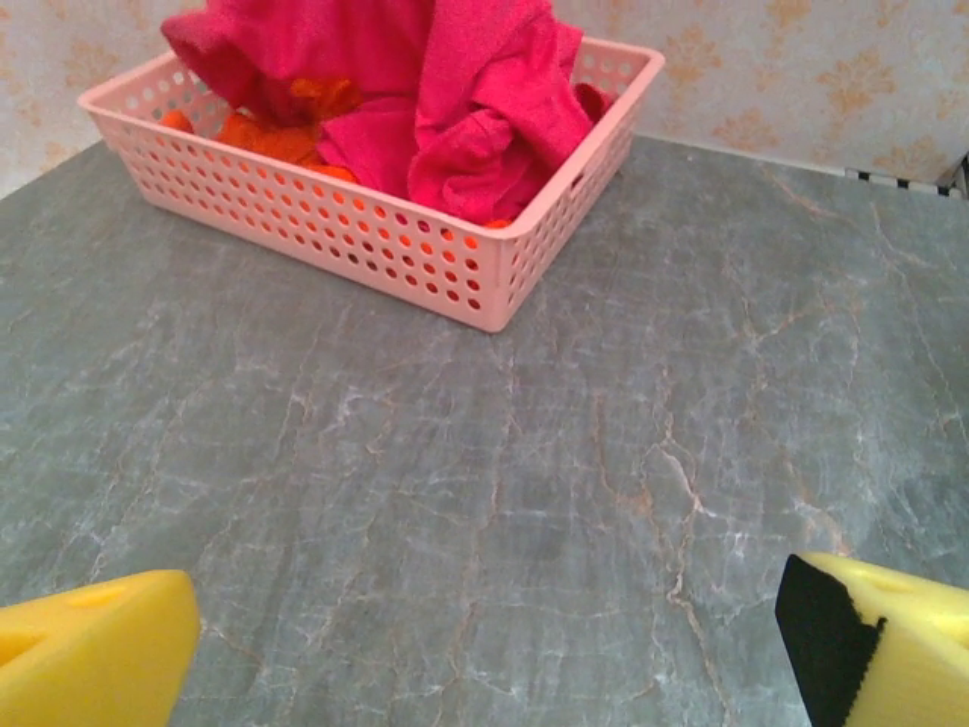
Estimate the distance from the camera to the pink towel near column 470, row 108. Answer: 35.0 centimetres
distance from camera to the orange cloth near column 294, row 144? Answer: 42.6 centimetres
